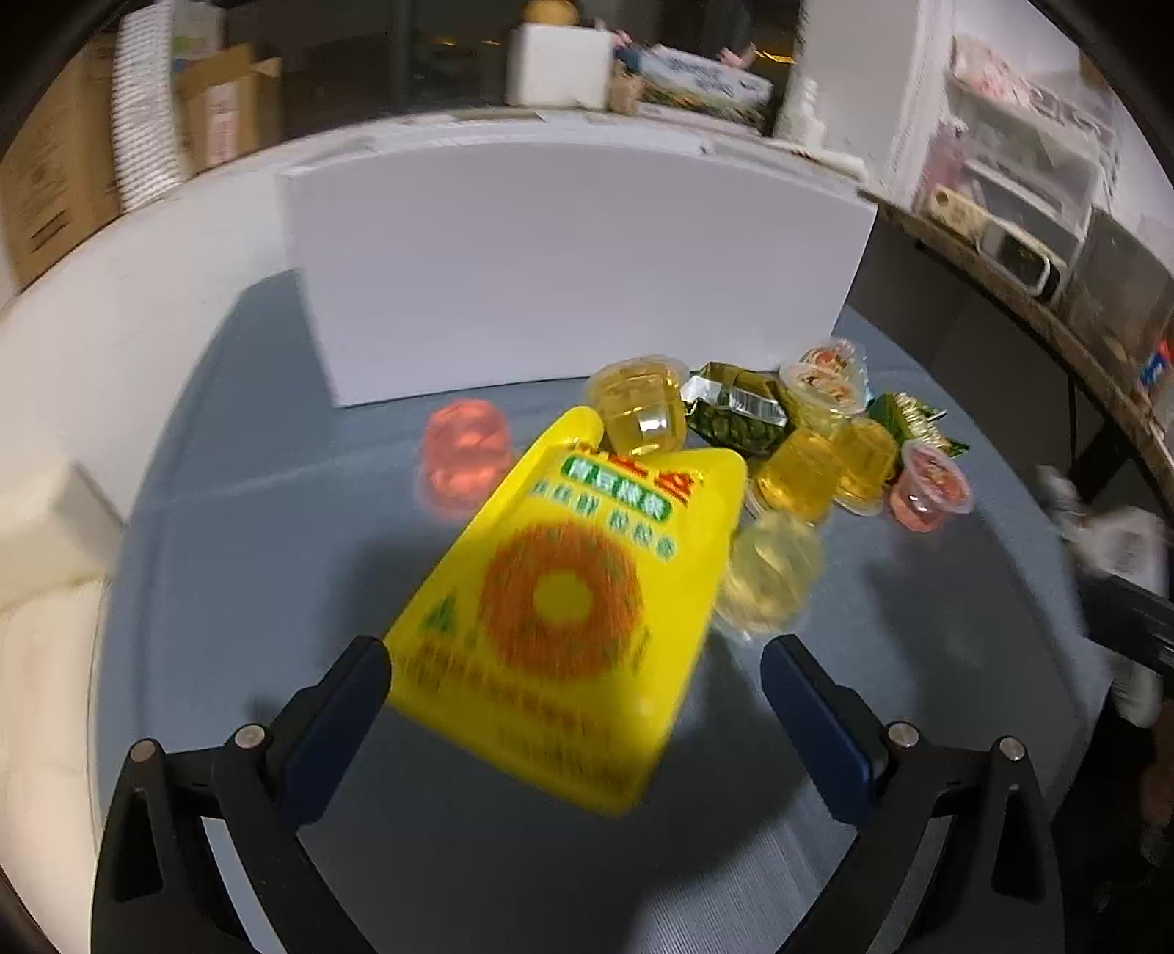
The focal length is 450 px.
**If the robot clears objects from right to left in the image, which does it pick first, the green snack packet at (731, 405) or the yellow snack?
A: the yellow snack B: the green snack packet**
B

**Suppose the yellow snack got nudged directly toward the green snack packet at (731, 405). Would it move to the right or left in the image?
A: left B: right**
B

